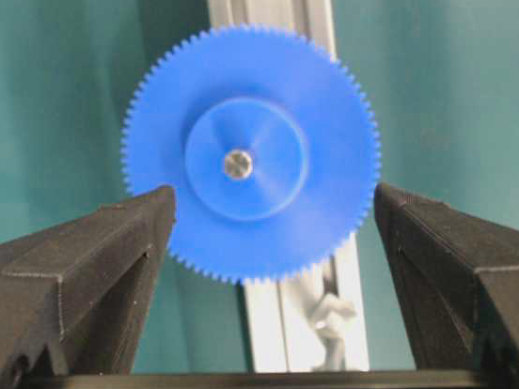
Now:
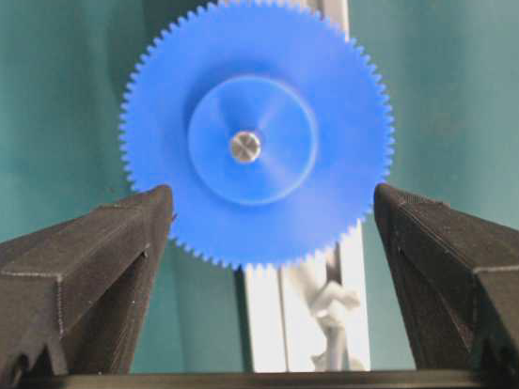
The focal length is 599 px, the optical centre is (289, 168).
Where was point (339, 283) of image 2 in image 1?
[336, 294]
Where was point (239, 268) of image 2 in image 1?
[238, 283]
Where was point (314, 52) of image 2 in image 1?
[302, 74]
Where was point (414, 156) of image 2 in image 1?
[404, 170]
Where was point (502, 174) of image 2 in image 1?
[490, 185]
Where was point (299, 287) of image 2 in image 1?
[298, 301]
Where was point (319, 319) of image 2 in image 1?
[317, 331]
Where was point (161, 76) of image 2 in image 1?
[159, 101]
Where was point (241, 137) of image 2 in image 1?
[233, 155]
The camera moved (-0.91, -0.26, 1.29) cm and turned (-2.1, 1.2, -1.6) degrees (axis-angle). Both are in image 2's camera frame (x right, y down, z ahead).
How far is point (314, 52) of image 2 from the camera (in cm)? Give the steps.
Match in image 1: (302, 74)
Lens distortion: small
With the camera's turn undone = (302, 74) rotated by (2.1, -1.2, 1.6) degrees = (292, 52)
Parallax in x = 292 − 314 = -22 px
Pixels from centre = 292 − 289 = 3 px
Depth = (focal length × move right − pixels from centre × move ahead) ÷ parallax = (599 × (-0.91) − 3 × 1.29) ÷ (-22) = (-545.09 − 3.87) ÷ (-22) = -548.96 ÷ (-22) = 25.0 cm
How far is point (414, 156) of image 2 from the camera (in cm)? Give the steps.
Match in image 1: (404, 170)
Lens distortion: small
With the camera's turn undone = (404, 170) rotated by (2.1, -1.2, 1.6) degrees = (391, 151)
Parallax in x = 391 − 414 = -23 px
Pixels from centre = 391 − 289 = 102 px
Depth = (focal length × move right − pixels from centre × move ahead) ÷ parallax = (599 × (-0.91) − 102 × 1.29) ÷ (-23) = (-545.09 − 131.58) ÷ (-23) = -676.67 ÷ (-23) = 29.4 cm
